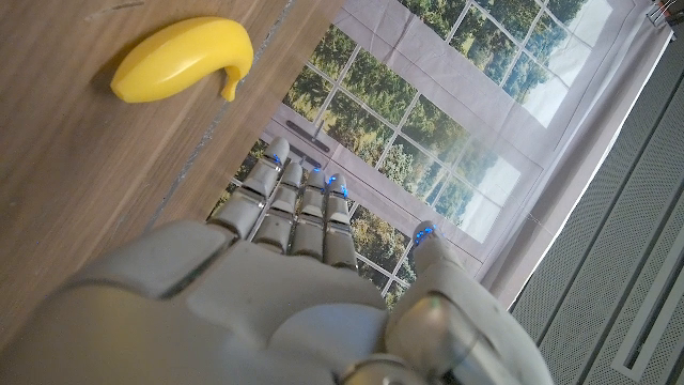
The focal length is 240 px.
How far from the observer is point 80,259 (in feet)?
0.793

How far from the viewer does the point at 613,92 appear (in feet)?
2.466

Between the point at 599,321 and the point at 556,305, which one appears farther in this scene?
the point at 556,305

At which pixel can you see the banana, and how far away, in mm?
(184,59), 175 mm

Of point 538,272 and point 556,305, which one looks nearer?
point 556,305

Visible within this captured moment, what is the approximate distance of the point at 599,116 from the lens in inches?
29.57

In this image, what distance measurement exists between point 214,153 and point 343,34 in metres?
0.448

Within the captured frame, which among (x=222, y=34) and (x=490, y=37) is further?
(x=490, y=37)

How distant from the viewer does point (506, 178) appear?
28.63 inches

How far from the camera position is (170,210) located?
36.8 cm

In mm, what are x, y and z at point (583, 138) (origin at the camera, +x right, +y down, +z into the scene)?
(743, -181, 751)

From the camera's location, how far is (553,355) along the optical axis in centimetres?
114.0

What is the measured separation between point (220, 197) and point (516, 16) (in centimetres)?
93.9

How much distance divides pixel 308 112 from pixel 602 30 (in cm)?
92.6

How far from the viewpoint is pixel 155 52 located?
0.161 metres

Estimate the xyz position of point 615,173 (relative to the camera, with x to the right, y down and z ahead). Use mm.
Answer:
(1433, -134, 1276)

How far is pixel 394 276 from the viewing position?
705 millimetres

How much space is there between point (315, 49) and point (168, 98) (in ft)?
1.566
